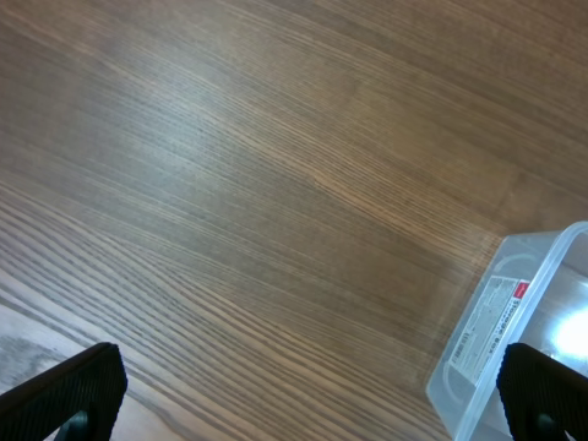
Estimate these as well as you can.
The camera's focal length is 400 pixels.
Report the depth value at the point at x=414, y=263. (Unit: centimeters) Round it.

34

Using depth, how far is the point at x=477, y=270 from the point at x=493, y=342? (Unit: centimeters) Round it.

10

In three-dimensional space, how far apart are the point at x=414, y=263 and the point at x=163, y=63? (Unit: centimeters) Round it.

28

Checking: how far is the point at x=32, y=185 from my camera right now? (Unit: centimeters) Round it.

35

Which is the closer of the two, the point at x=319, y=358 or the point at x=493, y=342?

point at x=493, y=342

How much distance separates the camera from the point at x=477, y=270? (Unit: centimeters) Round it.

34

